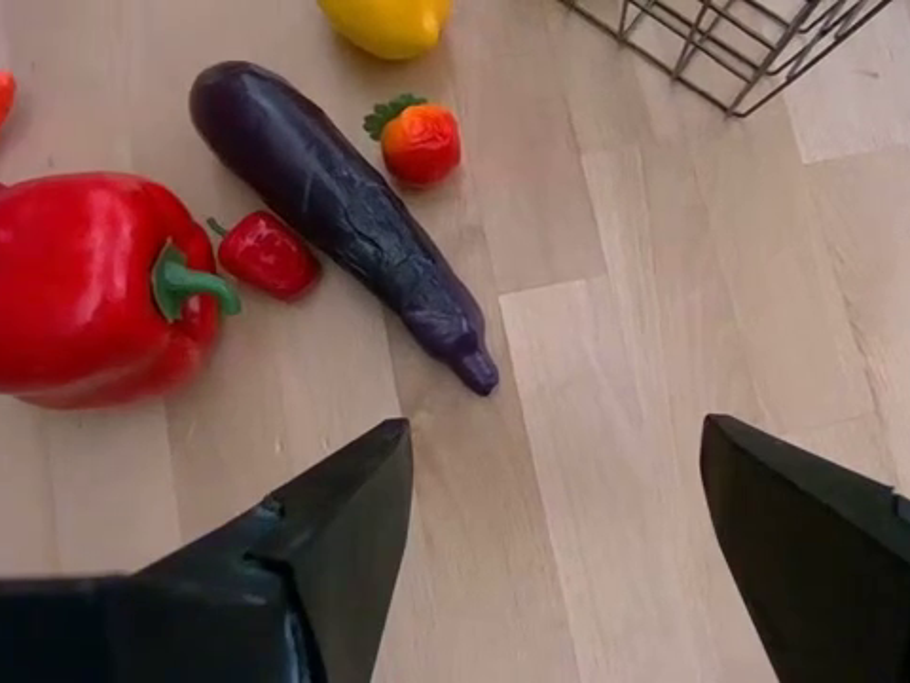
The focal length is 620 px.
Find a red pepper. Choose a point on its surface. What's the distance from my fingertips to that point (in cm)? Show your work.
Where the fingertips would meet: pixel (557, 447), depth ≈ 10.9 cm
Red pepper: pixel (268, 258), depth ≈ 24.1 cm
Ahead = object depth − fingertip depth = 24.1 − 10.9 = 13.2 cm
Right of the fingertips ≈ -10.0 cm
Down from the fingertips ≈ -5.1 cm
Distance = √(ahead² + right² + down²) = √(13.2² + (-10.0)² + (-5.1)²) = 17.3 cm
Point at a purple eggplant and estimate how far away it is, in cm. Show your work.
Location: (268, 131)
Edges: (205, 72), (484, 340)
Span in pixels = √((484 − 205)² + (340 − 72)²) = 387 px
Actual span ≈ 14.6 cm
Distance = focal length × actual span / span in pixels = 620 × 14.6 / 387 = 23.4 cm
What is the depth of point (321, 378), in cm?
25.2
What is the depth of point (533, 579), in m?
0.240
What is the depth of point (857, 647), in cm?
6.7
